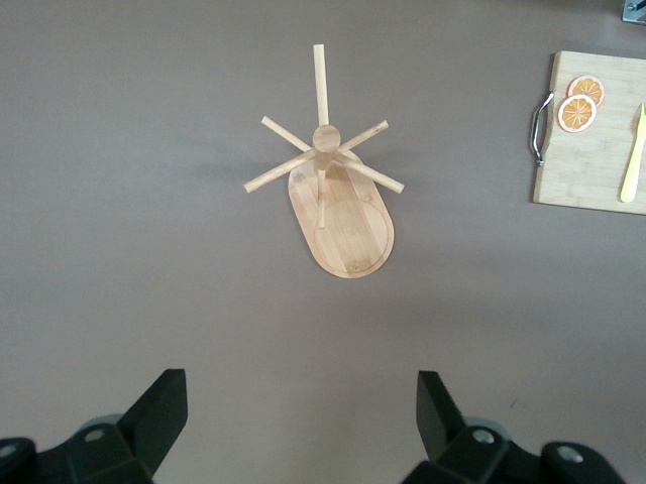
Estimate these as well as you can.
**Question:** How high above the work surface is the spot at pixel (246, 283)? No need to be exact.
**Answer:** Its height is 0.00 m.

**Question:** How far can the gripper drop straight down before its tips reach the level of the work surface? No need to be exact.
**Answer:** I'd estimate 0.48 m.

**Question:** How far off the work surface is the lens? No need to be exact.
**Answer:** It's 0.63 m up.

